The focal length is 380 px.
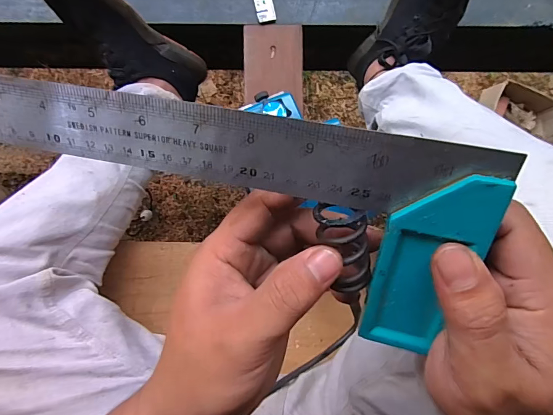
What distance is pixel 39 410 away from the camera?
329 millimetres

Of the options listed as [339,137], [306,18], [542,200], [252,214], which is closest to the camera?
[339,137]

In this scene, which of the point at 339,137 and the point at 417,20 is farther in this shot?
the point at 417,20

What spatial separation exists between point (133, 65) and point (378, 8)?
1.234 feet

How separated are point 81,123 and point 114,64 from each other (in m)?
0.413

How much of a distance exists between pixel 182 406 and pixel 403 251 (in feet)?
0.401

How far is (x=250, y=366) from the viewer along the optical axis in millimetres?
170

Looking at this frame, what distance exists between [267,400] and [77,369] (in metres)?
0.186

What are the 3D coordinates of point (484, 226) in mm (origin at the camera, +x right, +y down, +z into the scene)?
(82, 7, 153)

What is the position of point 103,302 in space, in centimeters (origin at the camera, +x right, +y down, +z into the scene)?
(-18.0, 9.7, 39.8)

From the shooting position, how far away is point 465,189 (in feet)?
0.484

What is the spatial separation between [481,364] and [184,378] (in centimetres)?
12.5

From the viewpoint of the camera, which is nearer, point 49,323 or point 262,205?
point 262,205

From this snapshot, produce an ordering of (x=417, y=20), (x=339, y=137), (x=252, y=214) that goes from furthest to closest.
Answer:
(x=417, y=20), (x=252, y=214), (x=339, y=137)

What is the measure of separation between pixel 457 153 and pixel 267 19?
0.502 metres

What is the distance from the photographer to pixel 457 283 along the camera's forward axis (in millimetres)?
157

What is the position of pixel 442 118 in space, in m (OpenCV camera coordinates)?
(0.164, -0.090, 0.374)

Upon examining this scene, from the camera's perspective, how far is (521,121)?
1.538 meters

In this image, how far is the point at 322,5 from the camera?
56.6cm

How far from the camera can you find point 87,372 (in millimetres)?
357

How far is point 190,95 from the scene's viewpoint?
60.3 cm

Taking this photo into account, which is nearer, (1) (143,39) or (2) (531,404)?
(2) (531,404)

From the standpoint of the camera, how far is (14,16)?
1.802 feet
